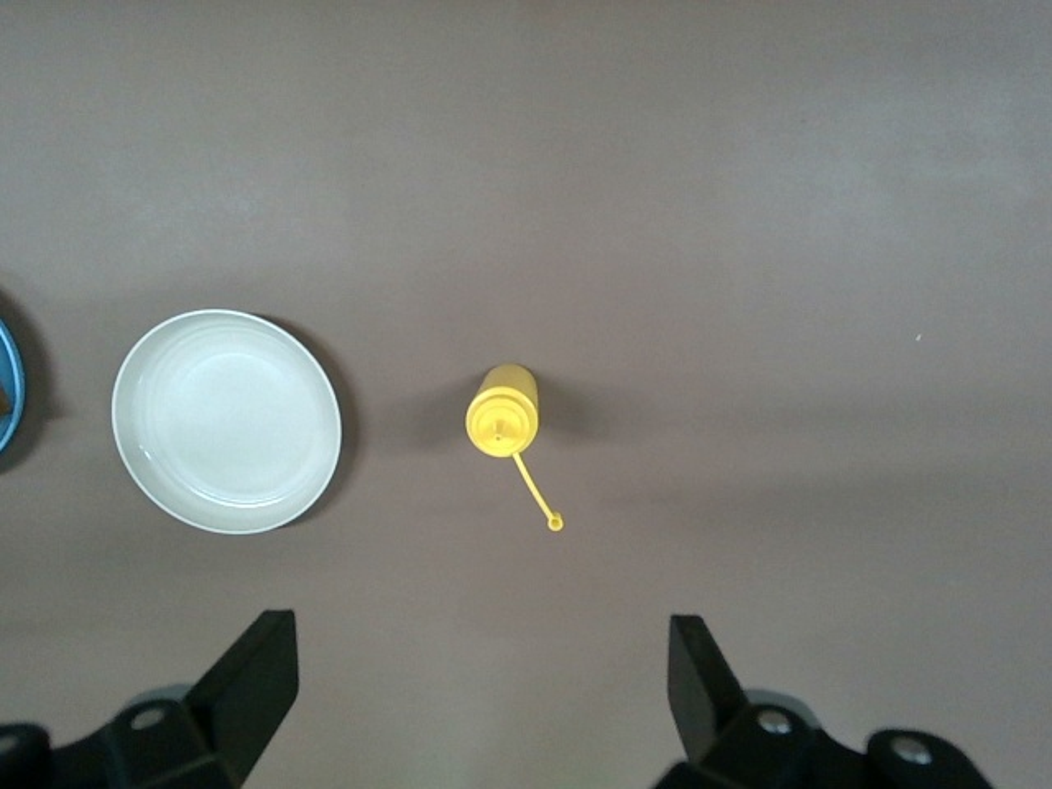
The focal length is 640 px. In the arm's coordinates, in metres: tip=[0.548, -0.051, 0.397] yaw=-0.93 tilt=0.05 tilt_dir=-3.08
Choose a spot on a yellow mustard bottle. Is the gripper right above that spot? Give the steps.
Yellow mustard bottle: at (502, 411)
Where the gripper would land: (519, 429)
Error right in the picture ~ -0.010 m
Error up in the picture ~ 0.011 m
Picture right, in the arm's axes = (cos(yaw), sin(yaw)) = (cos(-0.93), sin(-0.93)) = (0.598, -0.802)
Picture up, in the arm's axes = (-sin(yaw), cos(yaw)) = (0.802, 0.598)
Move = error right * picture right + error up * picture up = -0.010 * (0.598, -0.802) + 0.011 * (0.802, 0.598) = (0.003, 0.015) m
Goal = tip + move = (0.548, -0.051) + (0.003, 0.015) = (0.551, -0.036) m
Length of the move = sqrt(0.003**2 + 0.015**2) = 0.015 m
Lined up (within 0.02 m)? 0.015 < 0.02, so yes
